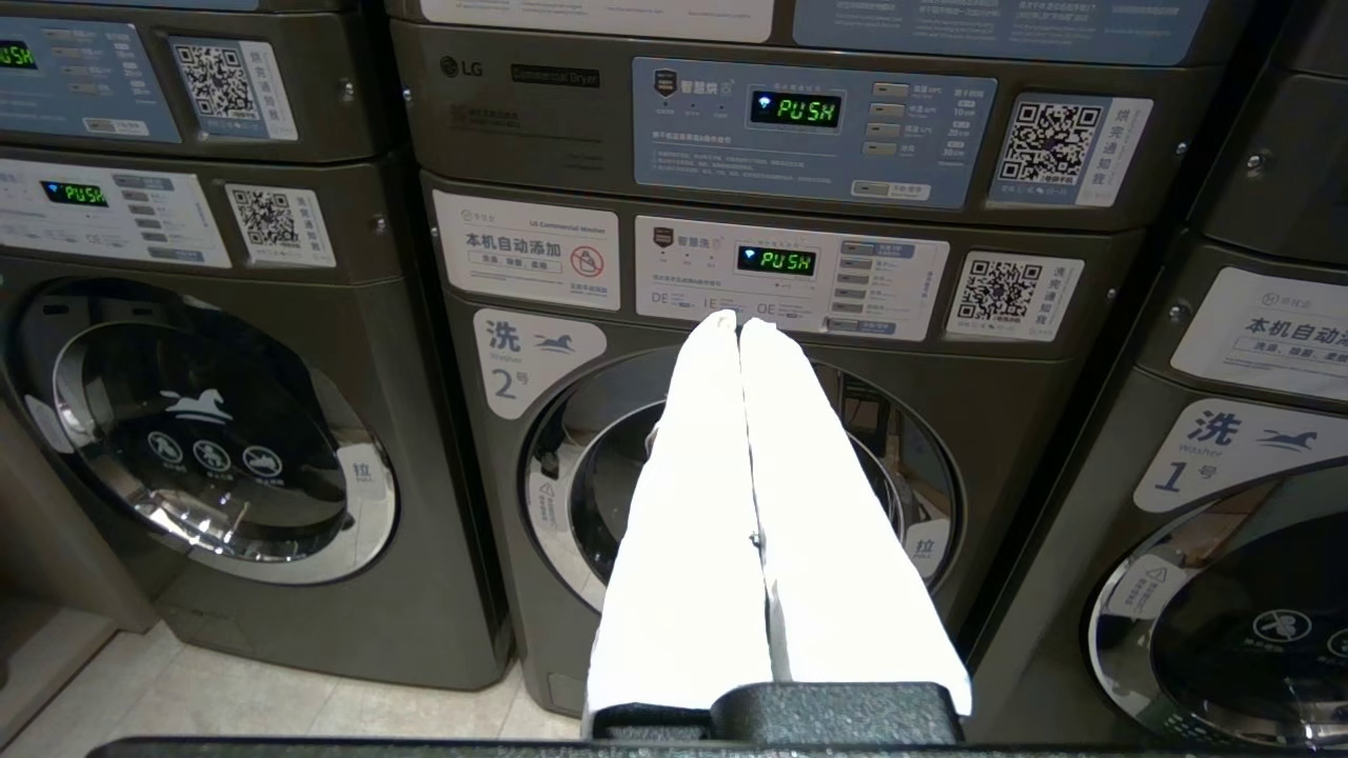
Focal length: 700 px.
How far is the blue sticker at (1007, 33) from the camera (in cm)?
49.4
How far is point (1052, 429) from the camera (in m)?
0.733
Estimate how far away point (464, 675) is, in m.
1.207
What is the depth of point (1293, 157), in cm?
51.7
